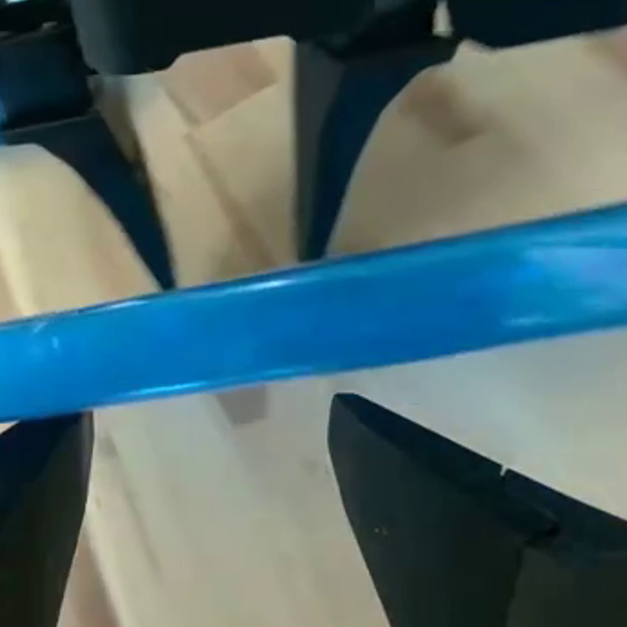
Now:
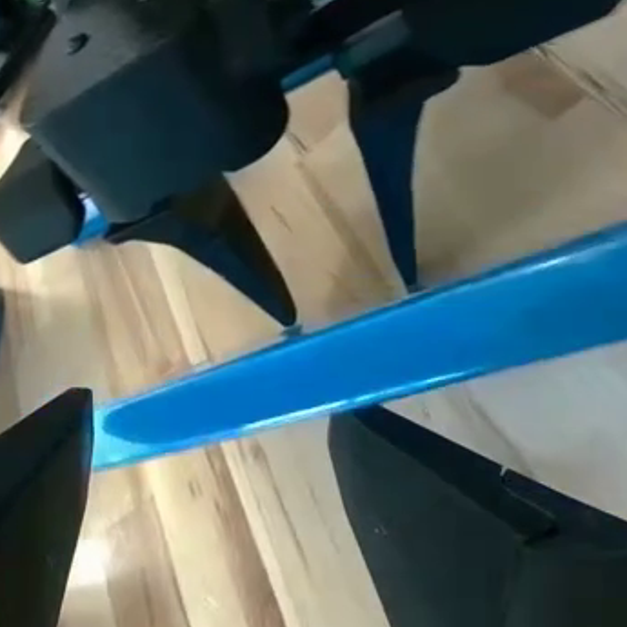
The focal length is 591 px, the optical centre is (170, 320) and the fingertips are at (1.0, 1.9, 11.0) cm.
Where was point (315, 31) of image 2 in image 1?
out of view
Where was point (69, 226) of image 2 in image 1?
out of view
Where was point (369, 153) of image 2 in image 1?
[334, 112]
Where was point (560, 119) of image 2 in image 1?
[462, 144]
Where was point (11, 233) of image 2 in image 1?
out of view
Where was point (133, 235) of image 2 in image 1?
[34, 138]
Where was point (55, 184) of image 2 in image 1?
out of view
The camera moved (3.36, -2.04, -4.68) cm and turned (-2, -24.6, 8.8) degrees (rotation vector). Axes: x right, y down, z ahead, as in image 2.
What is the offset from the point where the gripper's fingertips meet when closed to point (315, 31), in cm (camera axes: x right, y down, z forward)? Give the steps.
Same point in image 1: out of view, so can't triangulate
Estimated depth ≈ 15.8 cm
Right of the camera = (x − centre x) × depth ÷ focal length = (315 − 170) × 15.8 ÷ 591 = 3.9 cm
Down from the camera = (y − centre y) × depth ÷ focal length = (31 − 320) × 15.8 ÷ 591 = -7.7 cm
From the fingertips = (right, down, depth) − fingertips = (3.9, -7.7, 15.8) − (1.0, 1.9, 11.0) = (2.9, -9.6, 4.8) cm
Between the fingers? no
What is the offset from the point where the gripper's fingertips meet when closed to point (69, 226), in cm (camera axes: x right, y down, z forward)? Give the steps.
Same point in image 1: out of view, so can't triangulate
Estimated depth ≈ 18.6 cm
Right of the camera = (x − centre x) × depth ÷ focal length = (69 − 170) × 18.6 ÷ 591 = -3.2 cm
Down from the camera = (y − centre y) × depth ÷ focal length = (226 − 320) × 18.6 ÷ 591 = -3.0 cm
From the fingertips = (right, down, depth) − fingertips = (-3.2, -3.0, 18.6) − (1.0, 1.9, 11.0) = (-4.2, -4.9, 7.6) cm
Between the fingers? no
